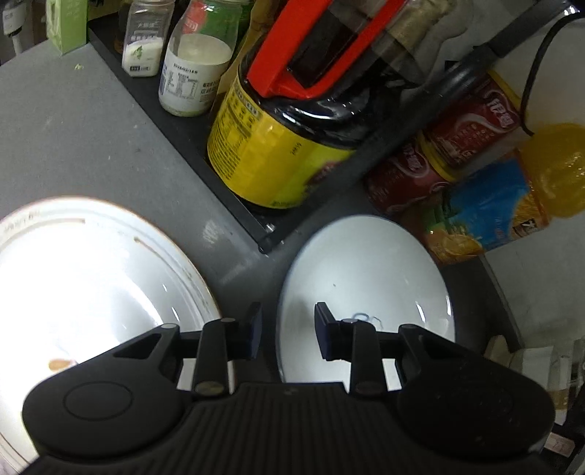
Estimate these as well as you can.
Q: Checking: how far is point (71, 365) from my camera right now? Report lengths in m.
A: 0.119
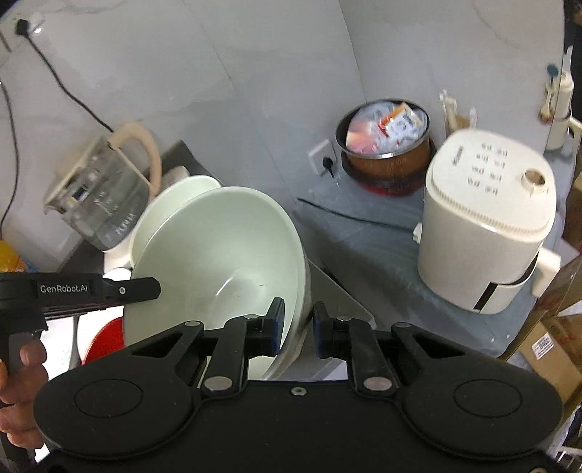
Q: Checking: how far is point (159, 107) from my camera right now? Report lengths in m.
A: 0.446
